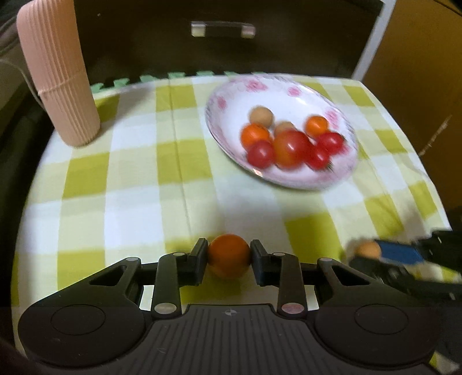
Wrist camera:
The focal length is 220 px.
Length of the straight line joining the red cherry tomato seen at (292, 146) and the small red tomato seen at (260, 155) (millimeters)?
Roughly 33 mm
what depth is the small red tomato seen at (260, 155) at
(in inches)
Roughly 7.4 in
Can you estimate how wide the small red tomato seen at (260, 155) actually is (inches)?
Roughly 1.0 in
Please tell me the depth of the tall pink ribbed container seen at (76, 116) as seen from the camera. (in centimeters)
Roughly 17.3 cm
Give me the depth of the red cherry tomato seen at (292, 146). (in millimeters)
Roughly 192 mm
